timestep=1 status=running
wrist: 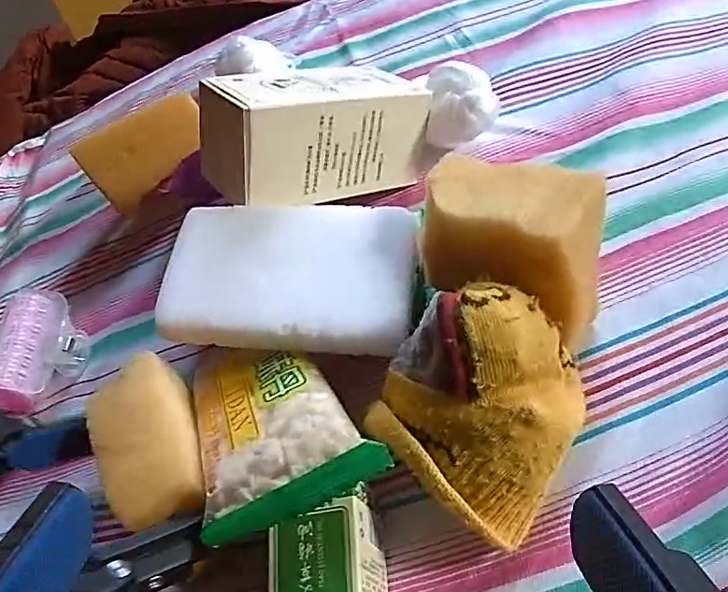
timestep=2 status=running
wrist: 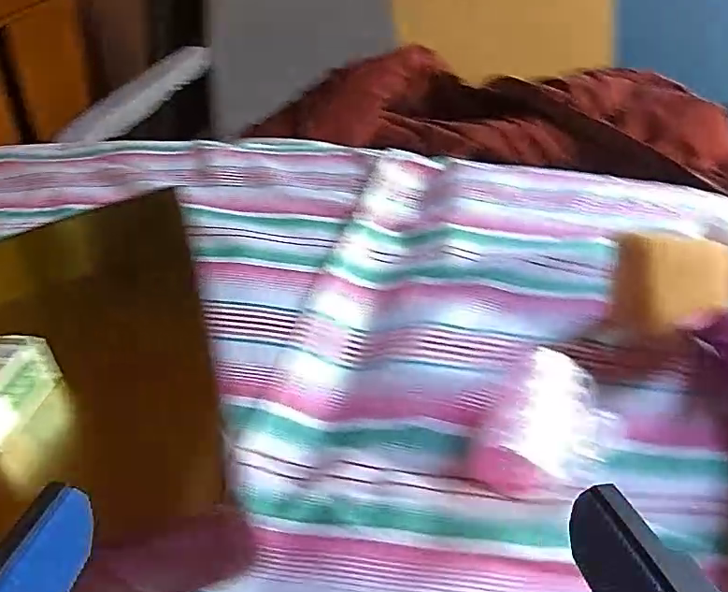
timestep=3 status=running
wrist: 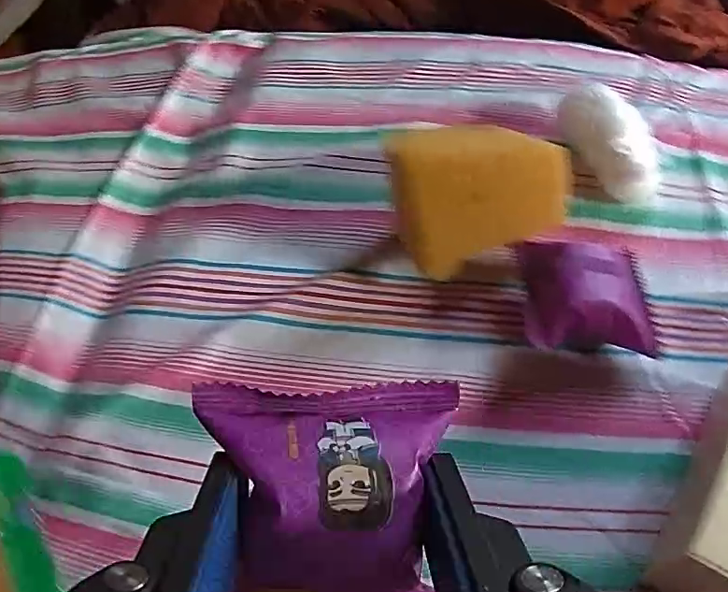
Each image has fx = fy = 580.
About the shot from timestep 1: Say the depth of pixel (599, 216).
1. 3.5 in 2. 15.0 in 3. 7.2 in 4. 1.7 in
3
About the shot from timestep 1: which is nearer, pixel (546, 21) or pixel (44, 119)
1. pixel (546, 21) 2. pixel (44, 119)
1
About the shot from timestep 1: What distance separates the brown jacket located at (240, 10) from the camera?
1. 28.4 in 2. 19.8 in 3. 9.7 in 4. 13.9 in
2
